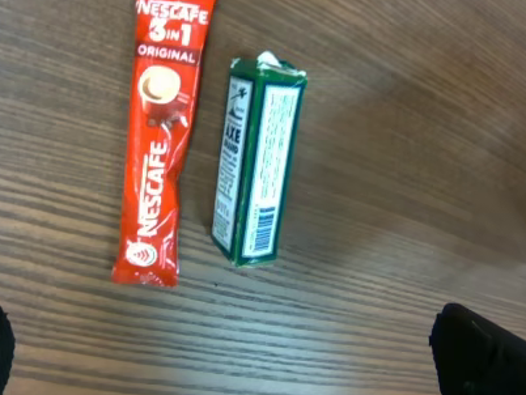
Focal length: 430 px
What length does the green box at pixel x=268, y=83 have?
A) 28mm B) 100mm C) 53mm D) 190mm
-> B
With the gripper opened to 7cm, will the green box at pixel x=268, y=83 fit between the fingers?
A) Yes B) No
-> A
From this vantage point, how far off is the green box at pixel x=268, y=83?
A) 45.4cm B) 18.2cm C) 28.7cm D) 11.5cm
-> B
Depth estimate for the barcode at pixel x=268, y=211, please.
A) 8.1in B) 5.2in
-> A
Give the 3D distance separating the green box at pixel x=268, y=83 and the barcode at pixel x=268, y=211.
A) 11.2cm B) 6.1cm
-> B
